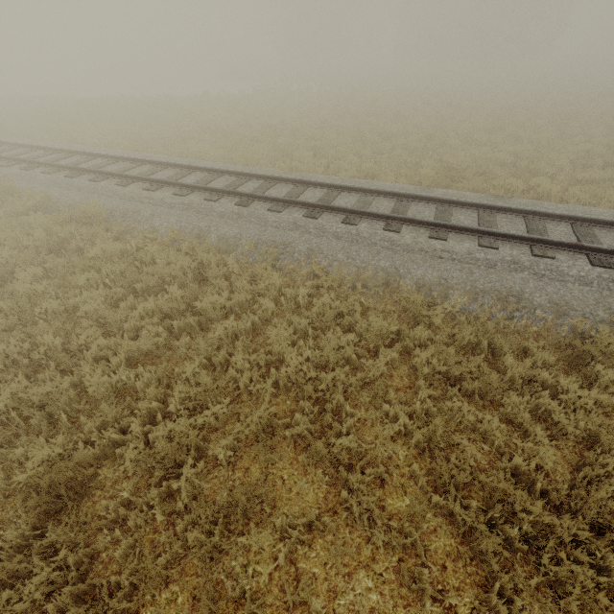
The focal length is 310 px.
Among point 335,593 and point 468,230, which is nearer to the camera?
point 335,593

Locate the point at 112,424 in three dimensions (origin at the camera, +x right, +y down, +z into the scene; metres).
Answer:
(-2.81, 1.70, 4.44)

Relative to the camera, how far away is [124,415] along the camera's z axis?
4613 millimetres

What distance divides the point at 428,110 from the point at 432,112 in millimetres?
276

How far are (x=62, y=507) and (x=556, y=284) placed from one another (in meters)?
8.88

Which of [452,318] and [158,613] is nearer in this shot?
[158,613]

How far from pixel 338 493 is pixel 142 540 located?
7.72ft

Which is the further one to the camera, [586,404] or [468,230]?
[468,230]

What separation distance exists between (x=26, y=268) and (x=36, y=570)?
674 cm

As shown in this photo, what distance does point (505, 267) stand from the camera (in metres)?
6.54

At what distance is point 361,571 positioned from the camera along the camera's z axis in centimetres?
334

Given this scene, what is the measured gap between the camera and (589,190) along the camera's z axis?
381 inches

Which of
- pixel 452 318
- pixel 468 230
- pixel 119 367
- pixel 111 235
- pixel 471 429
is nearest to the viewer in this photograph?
pixel 471 429

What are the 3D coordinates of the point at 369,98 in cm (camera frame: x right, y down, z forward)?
(514, -1707, 2511)

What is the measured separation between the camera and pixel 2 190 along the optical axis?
9.70 meters

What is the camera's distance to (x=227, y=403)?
4.64m

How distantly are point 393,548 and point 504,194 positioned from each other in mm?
10229

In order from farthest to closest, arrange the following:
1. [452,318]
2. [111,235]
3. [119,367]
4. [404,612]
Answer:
1. [111,235]
2. [452,318]
3. [119,367]
4. [404,612]

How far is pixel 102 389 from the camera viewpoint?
457 cm

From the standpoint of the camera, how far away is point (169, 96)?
27141 mm

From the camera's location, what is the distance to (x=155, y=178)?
10.0 meters
